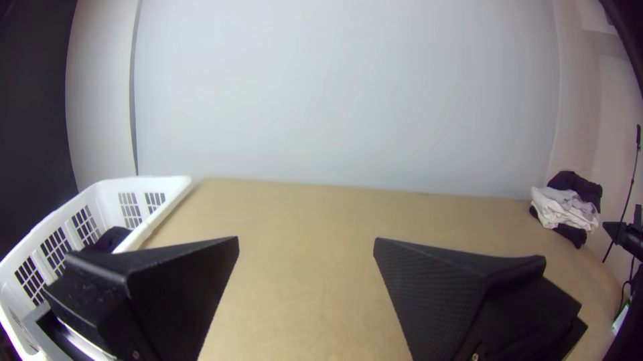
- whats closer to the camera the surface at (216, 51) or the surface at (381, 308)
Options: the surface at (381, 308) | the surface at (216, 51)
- the surface at (381, 308)
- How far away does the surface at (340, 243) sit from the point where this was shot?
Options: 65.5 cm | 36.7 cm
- 36.7 cm
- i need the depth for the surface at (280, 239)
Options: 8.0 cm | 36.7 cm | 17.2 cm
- 36.7 cm
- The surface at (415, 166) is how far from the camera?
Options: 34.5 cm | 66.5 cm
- 66.5 cm
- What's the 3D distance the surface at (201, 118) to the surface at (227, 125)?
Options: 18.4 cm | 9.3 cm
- 9.3 cm
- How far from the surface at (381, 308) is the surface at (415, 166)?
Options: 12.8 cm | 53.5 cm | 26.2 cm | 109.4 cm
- 53.5 cm
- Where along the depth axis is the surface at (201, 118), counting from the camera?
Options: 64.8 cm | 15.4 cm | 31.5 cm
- 64.8 cm
